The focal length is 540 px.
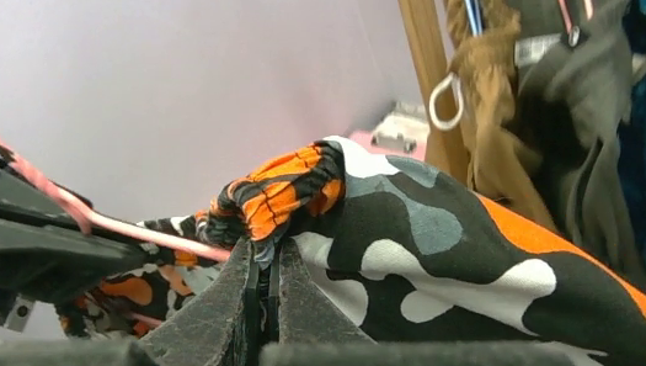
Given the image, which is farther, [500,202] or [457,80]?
[457,80]

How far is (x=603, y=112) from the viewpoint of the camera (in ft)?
1.26

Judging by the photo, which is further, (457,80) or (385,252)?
(457,80)

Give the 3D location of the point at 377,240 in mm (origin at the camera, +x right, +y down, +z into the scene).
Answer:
(15, 17, 157)

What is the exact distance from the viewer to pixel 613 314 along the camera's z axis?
0.15 meters

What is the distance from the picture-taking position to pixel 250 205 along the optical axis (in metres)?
0.14

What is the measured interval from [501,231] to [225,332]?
102 mm

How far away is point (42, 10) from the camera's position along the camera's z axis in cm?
68.6

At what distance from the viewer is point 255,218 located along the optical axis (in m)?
0.14

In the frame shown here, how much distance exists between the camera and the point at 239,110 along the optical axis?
3.084 feet

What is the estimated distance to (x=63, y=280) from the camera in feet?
0.84

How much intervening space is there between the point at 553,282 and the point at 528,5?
0.51m

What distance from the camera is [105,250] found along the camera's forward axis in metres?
0.23

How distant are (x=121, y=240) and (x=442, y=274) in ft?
0.49

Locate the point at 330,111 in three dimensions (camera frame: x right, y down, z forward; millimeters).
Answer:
(13, -145, 1087)

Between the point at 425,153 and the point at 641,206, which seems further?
the point at 425,153

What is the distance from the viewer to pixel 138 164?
2.760 ft

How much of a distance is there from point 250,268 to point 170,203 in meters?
0.82

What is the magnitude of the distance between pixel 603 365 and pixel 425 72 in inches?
20.49

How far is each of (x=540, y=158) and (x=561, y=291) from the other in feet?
1.31

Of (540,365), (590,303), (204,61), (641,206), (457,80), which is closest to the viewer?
(540,365)

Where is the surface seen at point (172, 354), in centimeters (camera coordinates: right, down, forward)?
(-2.1, 2.3, 7.2)

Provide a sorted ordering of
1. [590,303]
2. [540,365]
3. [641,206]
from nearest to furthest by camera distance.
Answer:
1. [540,365]
2. [590,303]
3. [641,206]
